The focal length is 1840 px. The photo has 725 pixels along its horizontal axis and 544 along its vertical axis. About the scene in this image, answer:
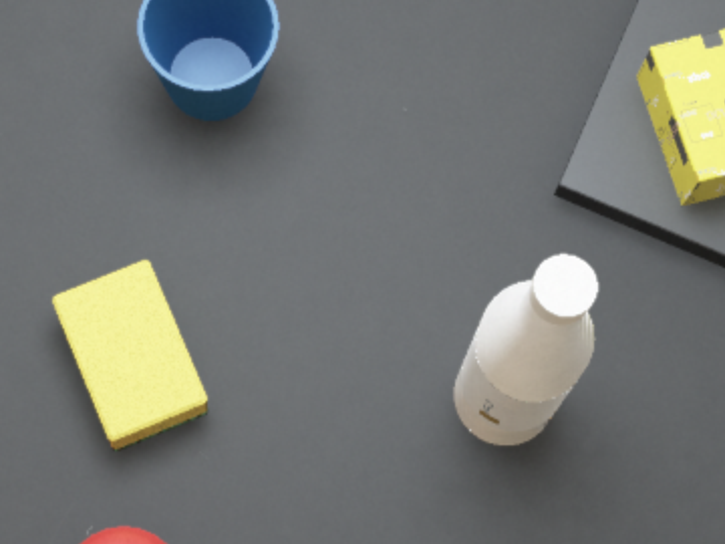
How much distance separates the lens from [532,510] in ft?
3.527

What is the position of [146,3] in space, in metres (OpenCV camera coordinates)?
(-0.127, -0.157, 1.070)

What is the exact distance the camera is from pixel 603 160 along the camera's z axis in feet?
3.670

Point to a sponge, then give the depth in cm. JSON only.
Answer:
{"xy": [131, 355], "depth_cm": 105.5}

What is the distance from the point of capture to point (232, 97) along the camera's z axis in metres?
1.086

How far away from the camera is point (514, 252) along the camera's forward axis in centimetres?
112.1

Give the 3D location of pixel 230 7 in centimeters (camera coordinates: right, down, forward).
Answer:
(-8.0, -16.1, 111.3)

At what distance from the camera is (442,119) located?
3.751 feet

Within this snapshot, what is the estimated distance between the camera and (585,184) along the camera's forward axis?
1114 millimetres

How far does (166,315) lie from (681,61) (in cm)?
33.9

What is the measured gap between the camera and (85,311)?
3.480 ft

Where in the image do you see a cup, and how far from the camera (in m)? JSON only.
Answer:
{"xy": [208, 37], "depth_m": 1.146}

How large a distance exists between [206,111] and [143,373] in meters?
0.169

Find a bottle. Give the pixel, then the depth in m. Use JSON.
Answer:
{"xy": [528, 353], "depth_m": 0.929}

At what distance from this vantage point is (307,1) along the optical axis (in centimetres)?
116.2
